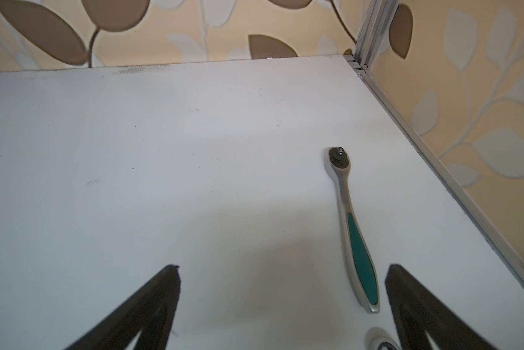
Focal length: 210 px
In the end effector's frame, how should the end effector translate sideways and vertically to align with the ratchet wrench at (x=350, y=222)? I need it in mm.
74 millimeters to the right; 67 millimeters down.

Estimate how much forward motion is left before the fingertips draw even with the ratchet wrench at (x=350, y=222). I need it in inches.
4.3 inches.

